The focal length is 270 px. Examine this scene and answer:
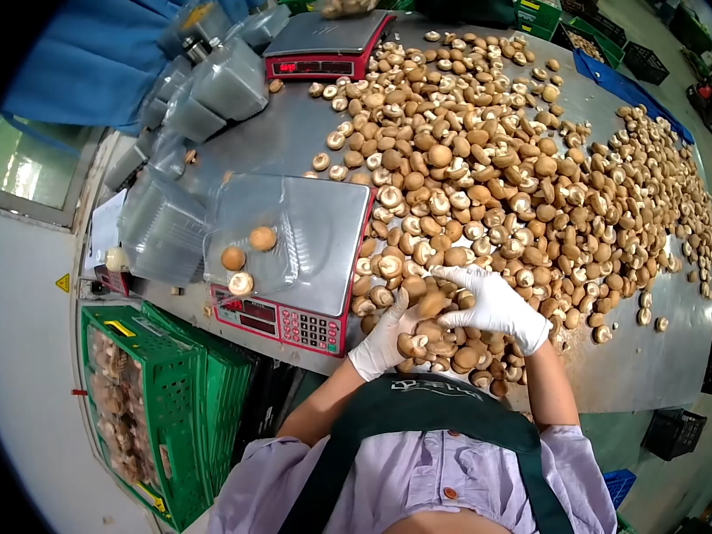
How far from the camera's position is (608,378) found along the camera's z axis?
36.5 centimetres

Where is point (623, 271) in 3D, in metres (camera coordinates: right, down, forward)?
(0.614, 0.005, 0.406)

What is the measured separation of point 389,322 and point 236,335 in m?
0.38

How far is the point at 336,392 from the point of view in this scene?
0.37 m

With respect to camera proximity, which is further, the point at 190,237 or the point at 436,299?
the point at 190,237

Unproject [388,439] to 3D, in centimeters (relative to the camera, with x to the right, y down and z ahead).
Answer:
(2.7, 16.3, 22.0)

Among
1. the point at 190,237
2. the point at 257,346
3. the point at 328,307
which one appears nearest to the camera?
the point at 328,307

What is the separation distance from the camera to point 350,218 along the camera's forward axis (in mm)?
433

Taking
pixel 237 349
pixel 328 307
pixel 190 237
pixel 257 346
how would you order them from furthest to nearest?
pixel 237 349, pixel 257 346, pixel 190 237, pixel 328 307

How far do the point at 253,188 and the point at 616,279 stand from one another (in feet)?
2.53

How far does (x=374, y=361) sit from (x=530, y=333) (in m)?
0.22

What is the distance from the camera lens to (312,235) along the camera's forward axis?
445 mm

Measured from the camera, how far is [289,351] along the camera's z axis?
53.2cm

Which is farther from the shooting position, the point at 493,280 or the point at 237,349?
the point at 237,349

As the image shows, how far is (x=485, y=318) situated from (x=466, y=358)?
0.529 ft

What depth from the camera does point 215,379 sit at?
1.922 ft

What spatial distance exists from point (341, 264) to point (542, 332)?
306 millimetres

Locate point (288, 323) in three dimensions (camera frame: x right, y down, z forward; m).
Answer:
(-0.124, 0.102, 0.482)

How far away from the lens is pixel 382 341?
1.229 feet

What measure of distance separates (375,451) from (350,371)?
172mm

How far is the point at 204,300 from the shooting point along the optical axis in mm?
587

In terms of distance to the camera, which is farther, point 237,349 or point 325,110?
point 237,349

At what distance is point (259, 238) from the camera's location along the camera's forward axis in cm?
42.5
